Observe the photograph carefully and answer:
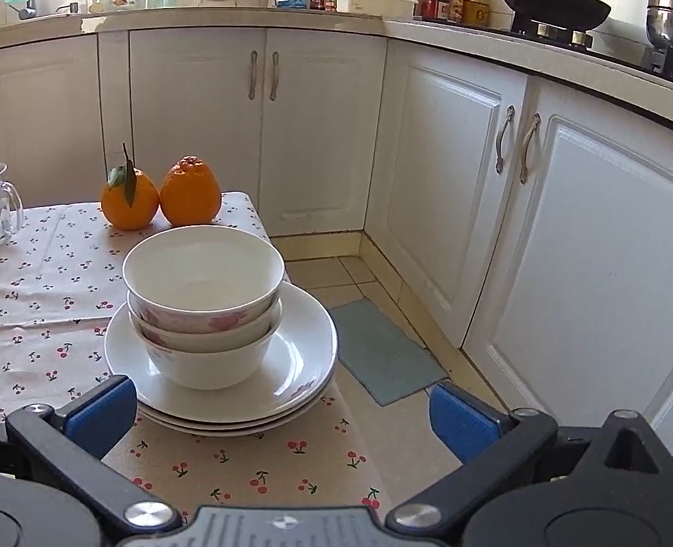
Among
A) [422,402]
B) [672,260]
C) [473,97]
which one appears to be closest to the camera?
[672,260]

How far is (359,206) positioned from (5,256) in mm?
1221

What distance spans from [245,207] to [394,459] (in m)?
0.644

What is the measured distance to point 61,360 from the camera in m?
0.343

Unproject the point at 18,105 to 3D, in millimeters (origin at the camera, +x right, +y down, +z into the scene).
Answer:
(-870, -479, 978)

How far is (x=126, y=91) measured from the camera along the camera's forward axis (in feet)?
3.575

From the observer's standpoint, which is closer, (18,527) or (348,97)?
(18,527)

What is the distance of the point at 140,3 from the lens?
4.201ft

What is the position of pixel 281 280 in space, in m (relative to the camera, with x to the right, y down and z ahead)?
(-0.035, 0.005, 0.296)

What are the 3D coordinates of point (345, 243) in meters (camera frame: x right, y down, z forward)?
(0.033, -0.106, 1.616)

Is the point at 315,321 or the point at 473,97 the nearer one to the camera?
the point at 315,321

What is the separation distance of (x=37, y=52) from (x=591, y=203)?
4.406ft

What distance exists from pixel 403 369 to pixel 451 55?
31.73 inches

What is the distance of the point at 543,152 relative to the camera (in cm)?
79.0

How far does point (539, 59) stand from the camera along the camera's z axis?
0.692m

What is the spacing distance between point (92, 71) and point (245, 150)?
0.512m

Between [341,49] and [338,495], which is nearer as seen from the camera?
[338,495]

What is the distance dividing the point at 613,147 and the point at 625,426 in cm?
71.8

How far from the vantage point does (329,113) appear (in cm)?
133.9

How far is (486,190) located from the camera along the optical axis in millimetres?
957

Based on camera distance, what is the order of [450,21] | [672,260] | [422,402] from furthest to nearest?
[450,21] → [422,402] → [672,260]

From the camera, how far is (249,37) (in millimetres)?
1132

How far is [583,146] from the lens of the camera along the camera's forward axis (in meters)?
0.695
